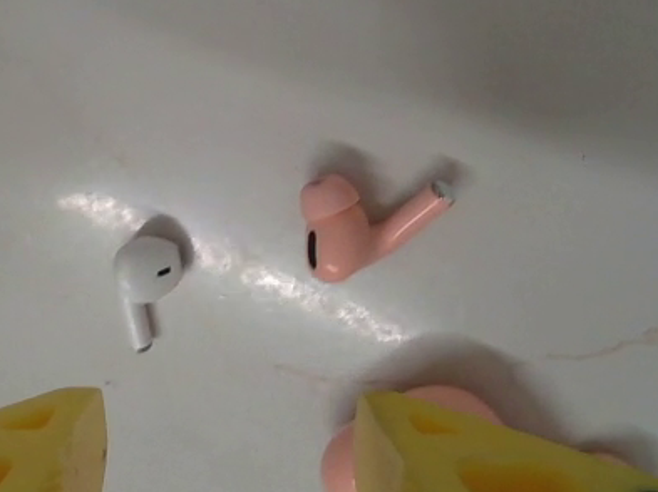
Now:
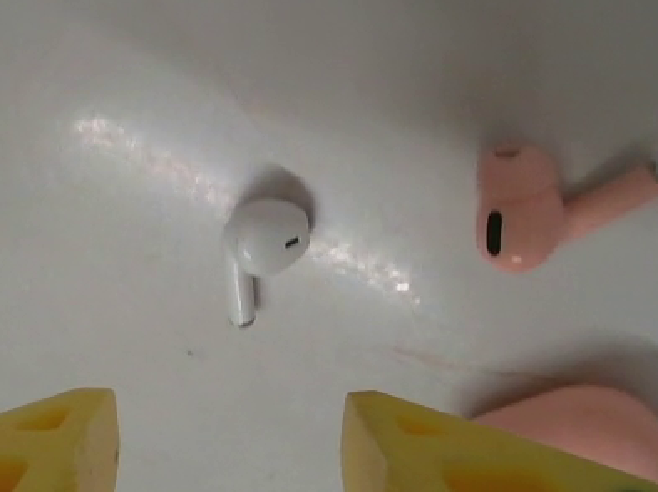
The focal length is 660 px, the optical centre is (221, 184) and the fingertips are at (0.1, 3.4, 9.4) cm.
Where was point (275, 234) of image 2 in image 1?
[149, 265]
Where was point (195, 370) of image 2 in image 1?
[110, 394]
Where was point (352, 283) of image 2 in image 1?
[226, 308]
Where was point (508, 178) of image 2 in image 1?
[316, 202]
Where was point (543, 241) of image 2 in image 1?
[353, 253]
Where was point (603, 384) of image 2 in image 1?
[451, 385]
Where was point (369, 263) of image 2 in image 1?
[236, 289]
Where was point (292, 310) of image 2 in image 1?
[181, 335]
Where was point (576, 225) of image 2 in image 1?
[385, 239]
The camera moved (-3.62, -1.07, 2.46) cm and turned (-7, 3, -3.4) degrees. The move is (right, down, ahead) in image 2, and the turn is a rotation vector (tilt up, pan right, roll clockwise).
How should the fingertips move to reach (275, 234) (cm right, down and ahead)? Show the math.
Match in image 1: (149, 265)
Lens distortion: small
With the camera's turn undone = (149, 265) rotated by (7, -3, 3.4) degrees = (112, 179)
Parallax in x = 112 − 275 = -163 px
Pixels from centre = 112 − 221 = -109 px
Depth = (focal length × move right − pixels from centre × move ahead) / parallax = (660 × (-3.62) − (-109) × 2.46) / (-163) = (-2389.2 − (-268.14)) / (-163) = -2121.06 / (-163) = 13.0 cm
Right of the camera = (x − centre x) × depth / focal length = (275 − 221) × 13.0 / 660 = 1.1 cm
Down from the camera = (y − centre y) × depth / focal length = (234 − 184) × 13.0 / 660 = 1.0 cm
From the fingertips = (right, down, depth) − fingertips = (1.1, 1.0, 13.0) − (0.1, 3.4, 9.4) = (1.0, -2.4, 3.6) cm
Between the fingers? no
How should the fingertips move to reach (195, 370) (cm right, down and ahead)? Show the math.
Match in image 1: (110, 394)
Lens distortion: small
With the camera's turn undone = (110, 394) rotated by (7, -3, 3.4) degrees = (68, 302)
Parallax in x = 68 − 195 = -127 px
Pixels from centre = 68 − 221 = -153 px
Depth = (focal length × move right − pixels from centre × move ahead) / parallax = (660 × (-3.62) − (-153) × 2.46) / (-127) = (-2389.2 − (-376.38)) / (-127) = -2012.82 / (-127) = 15.8 cm
Right of the camera = (x − centre x) × depth / focal length = (195 − 221) × 15.8 / 660 = -0.6 cm
Down from the camera = (y − centre y) × depth / focal length = (370 − 184) × 15.8 / 660 = 4.5 cm
From the fingertips = (right, down, depth) − fingertips = (-0.6, 4.5, 15.8) − (0.1, 3.4, 9.4) = (-0.7, 1.1, 6.4) cm
Between the fingers? no
